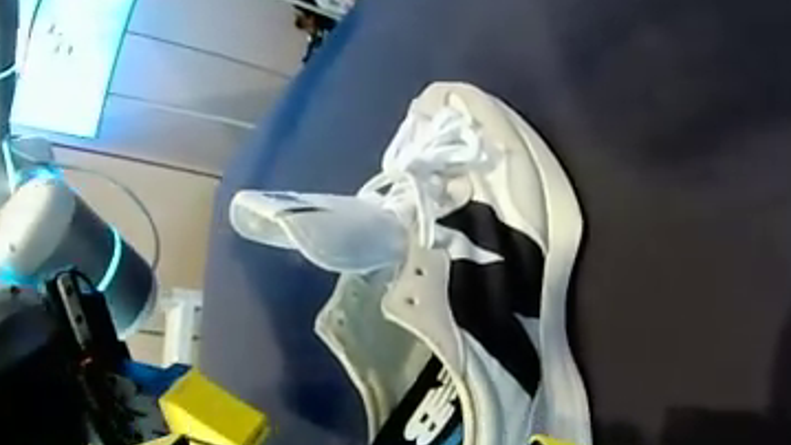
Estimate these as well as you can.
Prompt: Give the true size of the tongue along its longest axis.
(1) 26.6 centimetres (2) 48.4 centimetres (3) 8.0 centimetres (4) 14.6 centimetres
Response: 3

Prompt: What's the camera depth reading for the tongue?
(1) 17.8 centimetres (2) 32.2 centimetres (3) 9.9 centimetres
Response: 1

